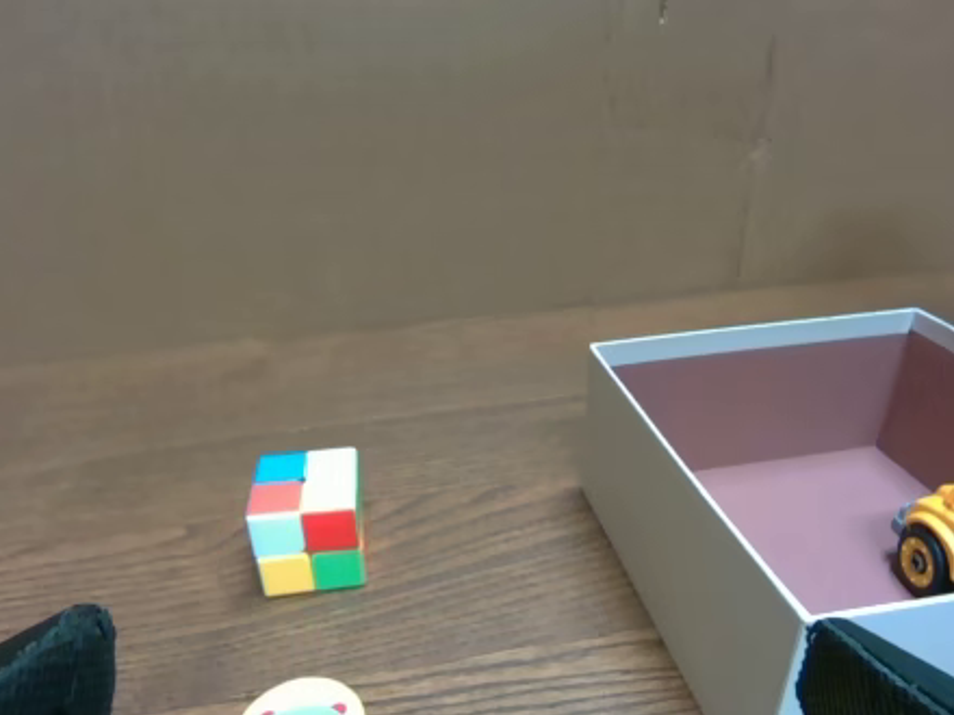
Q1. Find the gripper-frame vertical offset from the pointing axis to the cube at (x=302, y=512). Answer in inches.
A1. 4.5 down

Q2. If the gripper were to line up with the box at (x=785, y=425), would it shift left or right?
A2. right

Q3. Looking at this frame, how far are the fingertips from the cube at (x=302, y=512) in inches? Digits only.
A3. 9.2

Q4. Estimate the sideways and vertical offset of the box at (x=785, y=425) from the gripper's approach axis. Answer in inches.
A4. 7.5 right and 5.0 down

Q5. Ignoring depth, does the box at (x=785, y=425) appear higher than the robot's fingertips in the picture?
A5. yes

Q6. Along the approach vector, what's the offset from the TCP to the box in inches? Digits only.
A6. 11.4

